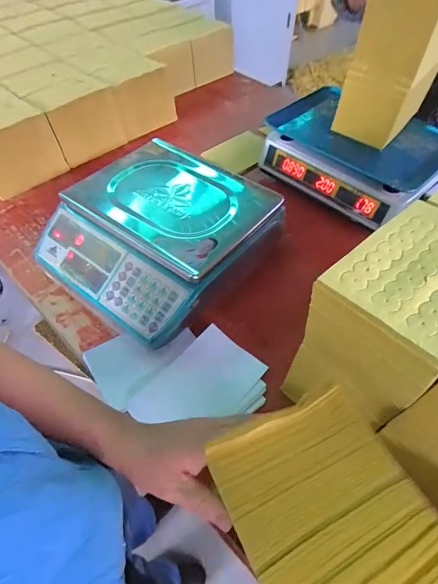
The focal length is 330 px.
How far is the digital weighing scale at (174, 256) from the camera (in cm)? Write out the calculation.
Edges: (237, 174), (110, 325)
Actual size ≈ 32.8 cm
Apparent size = √((237 - 110)² + (325 - 174)²) = 197 px
Distance = focal length · actual size / apparent size = 330 · 32.8 / 197 = 54.9 cm
